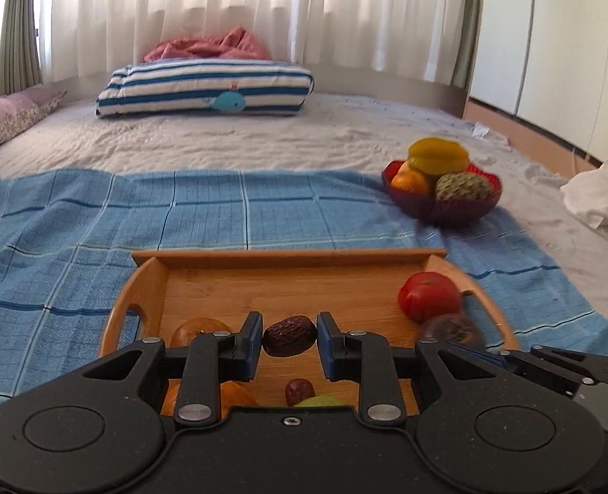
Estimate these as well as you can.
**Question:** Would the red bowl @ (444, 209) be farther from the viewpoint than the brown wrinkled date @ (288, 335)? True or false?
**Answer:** true

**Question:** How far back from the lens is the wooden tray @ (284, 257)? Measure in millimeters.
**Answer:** 349

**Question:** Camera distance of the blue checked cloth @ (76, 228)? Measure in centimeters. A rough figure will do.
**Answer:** 37

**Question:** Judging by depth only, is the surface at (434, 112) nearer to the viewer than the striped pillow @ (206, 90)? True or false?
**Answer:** false

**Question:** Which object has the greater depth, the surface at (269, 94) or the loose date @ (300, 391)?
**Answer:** surface at (269, 94)

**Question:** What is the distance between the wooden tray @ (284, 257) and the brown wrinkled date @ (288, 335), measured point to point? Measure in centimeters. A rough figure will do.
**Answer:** 22

